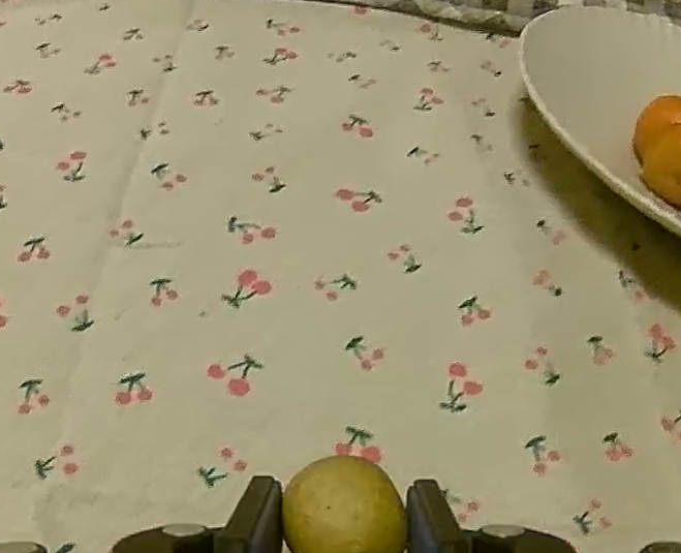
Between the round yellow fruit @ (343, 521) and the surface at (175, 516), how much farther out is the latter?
Approx. 2.2 in

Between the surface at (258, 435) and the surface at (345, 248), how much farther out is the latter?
Approx. 2.4 in

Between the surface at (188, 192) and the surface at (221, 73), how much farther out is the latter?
Approx. 2.4 in

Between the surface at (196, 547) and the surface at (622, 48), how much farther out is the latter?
Approx. 10.8 in

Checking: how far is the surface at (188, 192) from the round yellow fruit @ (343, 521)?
Approx. 6.9 in

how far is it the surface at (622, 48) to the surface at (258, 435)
Approx. 11.6 in

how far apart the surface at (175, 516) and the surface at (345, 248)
Approx. 4.8 in

